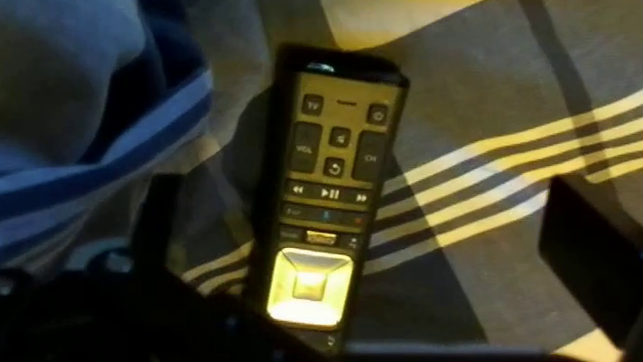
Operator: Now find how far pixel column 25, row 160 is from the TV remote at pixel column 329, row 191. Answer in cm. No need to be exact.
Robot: 15cm.
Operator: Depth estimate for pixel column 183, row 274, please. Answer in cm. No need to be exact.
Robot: 28cm.
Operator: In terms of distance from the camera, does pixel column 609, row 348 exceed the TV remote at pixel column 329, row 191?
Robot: Yep.
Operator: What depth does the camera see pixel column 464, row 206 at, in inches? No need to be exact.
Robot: 12in.
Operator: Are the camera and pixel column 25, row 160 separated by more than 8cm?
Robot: Yep.
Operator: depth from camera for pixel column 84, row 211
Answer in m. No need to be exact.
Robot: 0.15m.
